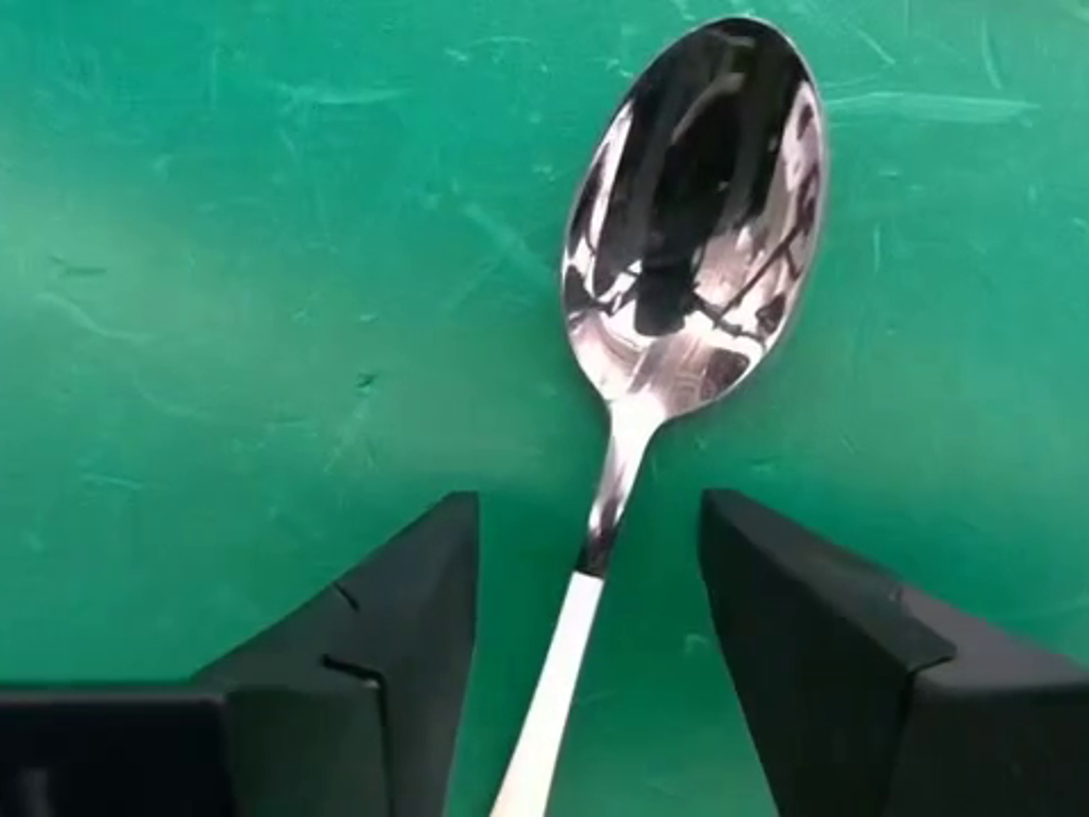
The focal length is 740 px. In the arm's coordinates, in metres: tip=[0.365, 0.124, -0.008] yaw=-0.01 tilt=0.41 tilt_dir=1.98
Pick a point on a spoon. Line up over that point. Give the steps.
Spoon: at (690, 205)
Spot straight below the gripper: (616, 513)
Gap right in the picture ≈ 0.012 m
Gap up in the picture ≈ 0.047 m
Picture right, in the arm's axes = (cos(yaw), sin(yaw)) = (cos(-0.01), sin(-0.01)) = (1.000, -0.010)
Picture up, in the arm's axes = (-sin(yaw), cos(yaw)) = (0.010, 1.000)
Move = gap right × picture right + gap up × picture up = 0.012 × (1.000, -0.010) + 0.047 × (0.010, 1.000) = (0.012, 0.047) m
Target = tip + move = (0.365, 0.124) + (0.012, 0.047) = (0.377, 0.171) m
Distance to move = √(0.012² + 0.047²) = 0.049 m
Already lined up (within 0.02 m)? 0.049 ≥ 0.02, so no
